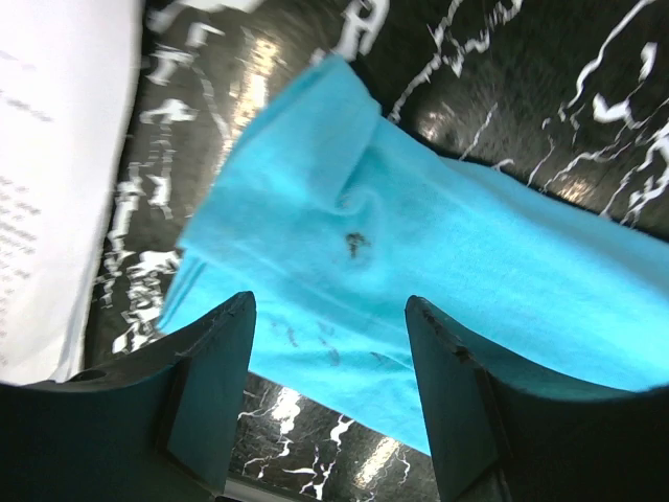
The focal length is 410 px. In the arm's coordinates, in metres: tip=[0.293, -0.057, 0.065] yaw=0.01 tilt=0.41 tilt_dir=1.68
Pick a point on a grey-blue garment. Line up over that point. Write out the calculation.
Grey-blue garment: at (332, 217)
Going straight down, the gripper lands at: (336, 255)
Error right in the image ~ -0.002 m
Error up in the image ~ 0.019 m
Image right, in the arm's axes = (cos(yaw), sin(yaw)) = (cos(0.01), sin(0.01)) = (1.000, 0.010)
Image up, in the arm's axes = (-sin(yaw), cos(yaw)) = (-0.010, 1.000)
Move = error right * image right + error up * image up = -0.002 * (1.000, 0.010) + 0.019 * (-0.010, 1.000) = (-0.002, 0.019) m
New position = tip + move = (0.293, -0.057) + (-0.002, 0.019) = (0.291, -0.038) m
Length of the move = sqrt((-0.002)**2 + 0.019**2) = 0.019 m
Lined up before the move (within 0.02 m)? 0.019 < 0.02, so yes
